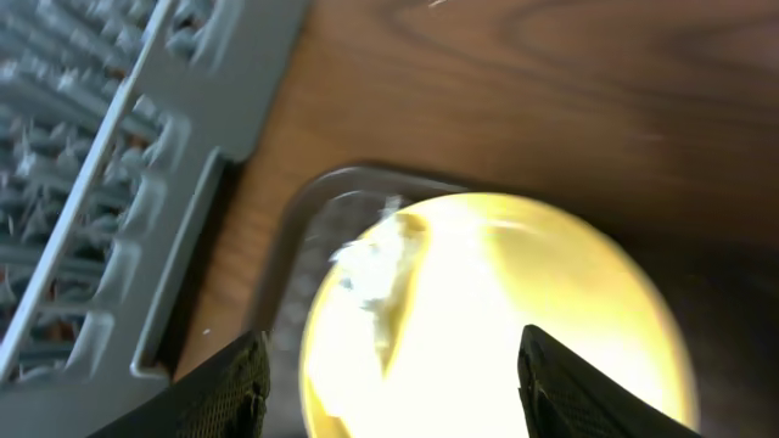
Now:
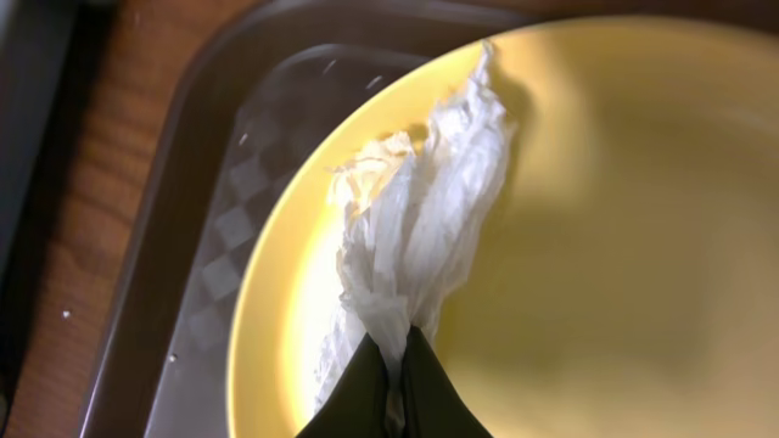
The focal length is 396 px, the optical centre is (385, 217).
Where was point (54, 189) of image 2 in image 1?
[205, 261]
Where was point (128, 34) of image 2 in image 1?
[250, 177]
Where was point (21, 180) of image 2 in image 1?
[193, 256]
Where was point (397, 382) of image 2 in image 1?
on the gripper
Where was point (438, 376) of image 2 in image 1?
on the gripper
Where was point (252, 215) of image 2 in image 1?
[314, 279]
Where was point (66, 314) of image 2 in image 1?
[207, 331]
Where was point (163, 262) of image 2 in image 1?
[265, 302]
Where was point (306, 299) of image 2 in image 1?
[342, 323]
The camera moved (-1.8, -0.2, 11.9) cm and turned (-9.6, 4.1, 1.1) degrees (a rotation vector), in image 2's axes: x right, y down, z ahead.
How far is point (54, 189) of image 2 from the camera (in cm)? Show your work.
In image 1: (205, 261)
Lens distortion: small
Corrected for the turn = (205, 261) rotated by (9.6, -4.1, -1.1) degrees = (171, 199)
Disparity in x = 171 - 54 = 117 px
Pixels from centre = 171 - 385 = -214 px
Depth = (focal length * move right - pixels from centre * move ahead) / disparity = (396 * (-1.8) - (-214) * 11.9) / 117 = (-712.8 - (-2546.6)) / 117 = 1833.8 / 117 = 15.7 cm
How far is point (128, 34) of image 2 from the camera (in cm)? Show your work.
In image 1: (250, 177)
Lens distortion: small
Corrected for the turn = (250, 177) rotated by (9.6, -4.1, -1.1) degrees = (211, 109)
Disparity in x = 211 - 128 = 83 px
Pixels from centre = 211 - 385 = -174 px
Depth = (focal length * move right - pixels from centre * move ahead) / disparity = (396 * (-1.8) - (-174) * 11.9) / 83 = (-712.8 - (-2070.6)) / 83 = 1357.8 / 83 = 16.4 cm
